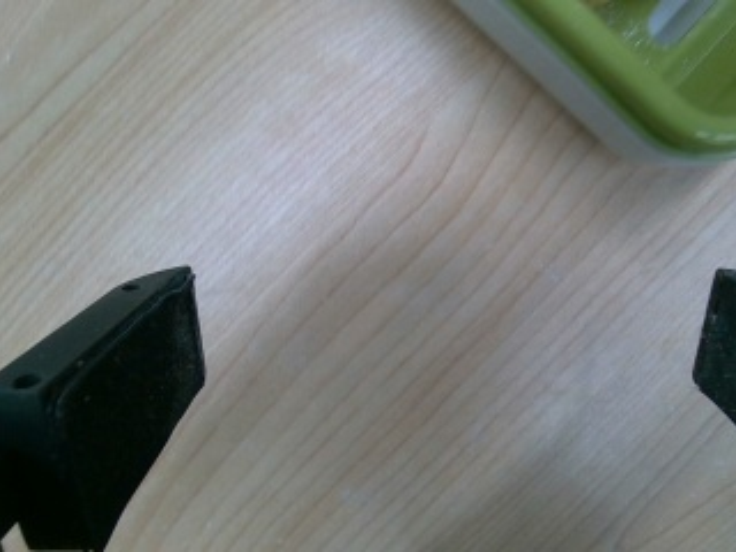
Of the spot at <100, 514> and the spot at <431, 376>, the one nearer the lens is the spot at <100, 514>.
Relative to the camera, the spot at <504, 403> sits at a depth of 5.6 inches.
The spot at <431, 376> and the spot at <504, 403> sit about 0.9 inches from each other.
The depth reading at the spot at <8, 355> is 6.1 inches.
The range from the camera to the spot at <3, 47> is 5.6 inches.
